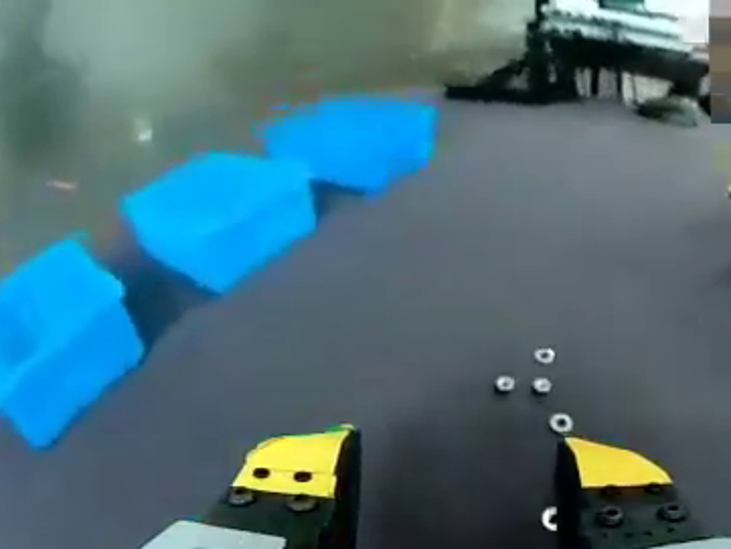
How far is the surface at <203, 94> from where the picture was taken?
51.4 cm

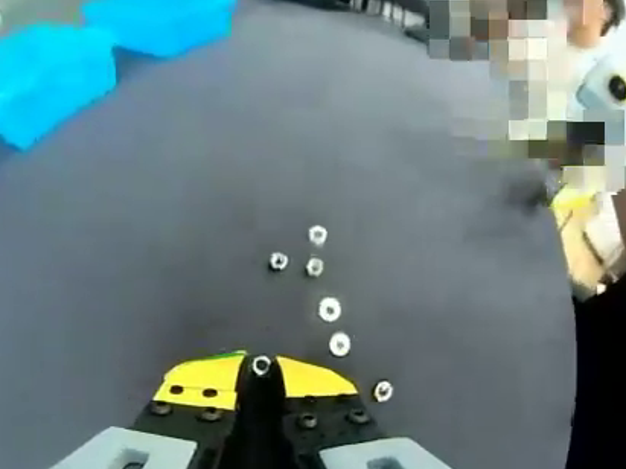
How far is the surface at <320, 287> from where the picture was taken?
15.7 cm

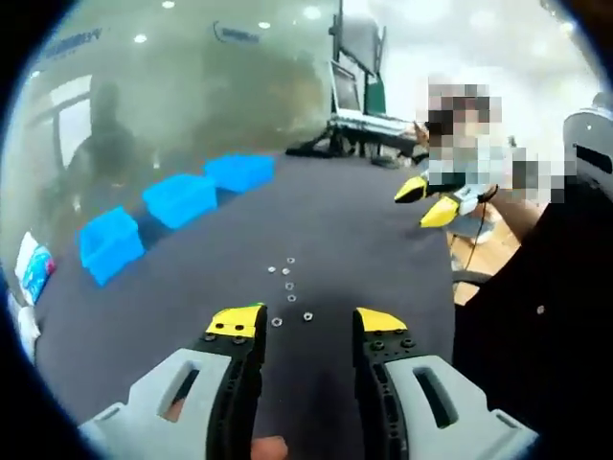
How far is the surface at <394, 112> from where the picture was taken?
124.9 cm

